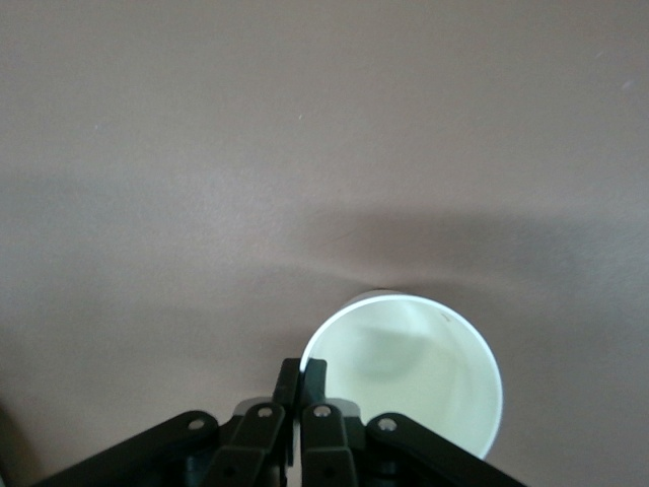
**Question:** What is the true 3D distance from pixel column 521, row 38 to pixel column 405, row 210?
Options: 221 millimeters | 854 millimeters | 112 millimeters | 434 millimeters
**Answer:** 112 millimeters

**Question:** Taking depth into account, what's the distance between pixel column 374, row 121 and pixel column 26, row 178?
Options: 496 millimeters | 212 millimeters | 138 millimeters | 324 millimeters
**Answer:** 212 millimeters

**Question:** Pixel column 19, row 464 is how far from the camera?
Options: 466 millimeters | 885 millimeters | 246 millimeters
**Answer:** 246 millimeters

**Question:** How far does pixel column 26, row 178 lie from the point of view of this shot?
Options: 130 millimeters | 71 millimeters | 39 millimeters | 237 millimeters
**Answer:** 237 millimeters

**Question:** Estimate the true distance between pixel column 27, row 66 and pixel column 19, row 464.
Options: 245 millimeters | 114 millimeters | 528 millimeters | 1137 millimeters
**Answer:** 245 millimeters

